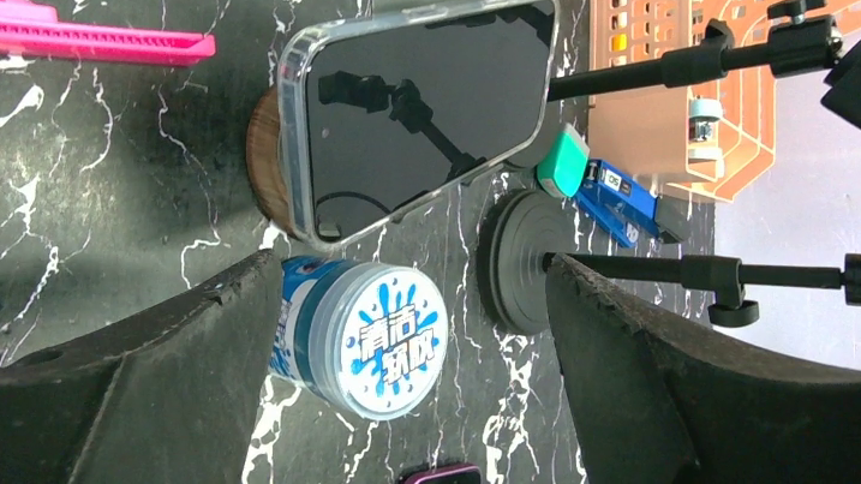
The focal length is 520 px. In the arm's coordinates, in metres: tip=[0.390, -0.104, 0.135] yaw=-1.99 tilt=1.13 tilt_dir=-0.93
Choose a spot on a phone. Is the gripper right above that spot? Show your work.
Phone: pixel (413, 84)
Where the gripper would land: (328, 255)
Error right in the picture ~ 0.021 m
Error up in the picture ~ 0.060 m
Picture right, in the arm's axes = (cos(yaw), sin(yaw)) = (cos(-1.99), sin(-1.99)) = (-0.407, -0.913)
Picture up, in the arm's axes = (-sin(yaw), cos(yaw)) = (0.913, -0.407)
Move = error right * picture right + error up * picture up = 0.021 * (-0.407, -0.913) + 0.060 * (0.913, -0.407) = (0.046, -0.044) m
Goal = tip + move = (0.390, -0.104) + (0.046, -0.044) = (0.436, -0.148) m
Distance to move = sqrt(0.046**2 + (-0.044)**2) = 0.064 m
Lined up (within 0.02 m)? 0.064 >= 0.02, so no
